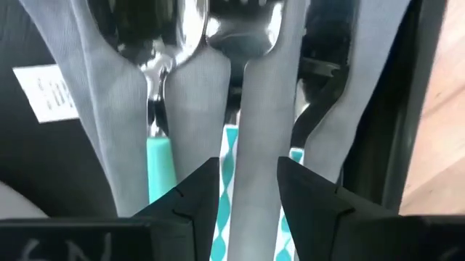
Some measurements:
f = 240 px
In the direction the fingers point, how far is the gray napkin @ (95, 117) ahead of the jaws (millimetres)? 5 mm.
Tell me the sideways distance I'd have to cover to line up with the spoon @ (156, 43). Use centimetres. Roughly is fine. 4 cm left.
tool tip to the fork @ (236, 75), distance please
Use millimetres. 43 mm.
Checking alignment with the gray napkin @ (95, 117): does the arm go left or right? Left.
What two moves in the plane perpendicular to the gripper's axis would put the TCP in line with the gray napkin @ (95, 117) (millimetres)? 71 mm left, 23 mm up.
